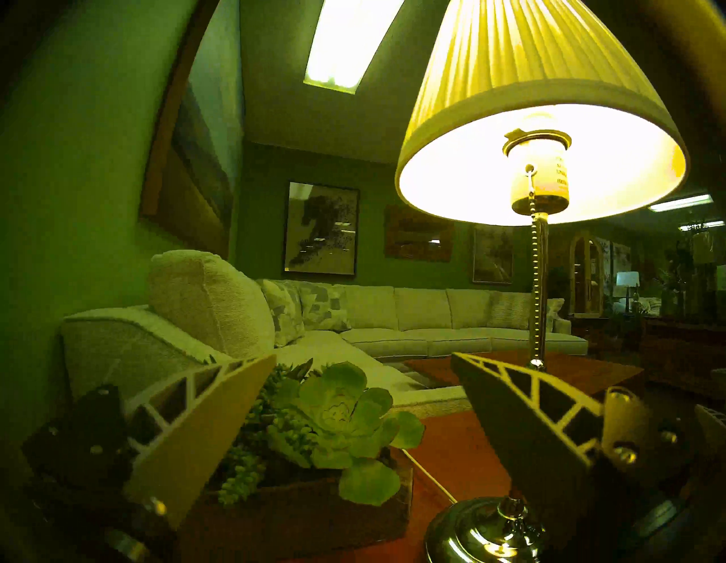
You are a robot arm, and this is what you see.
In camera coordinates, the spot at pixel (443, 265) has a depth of 3.16m.
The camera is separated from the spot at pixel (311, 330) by 2.19m.
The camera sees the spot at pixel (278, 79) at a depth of 1.85m.
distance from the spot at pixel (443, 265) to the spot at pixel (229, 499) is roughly 3.19m
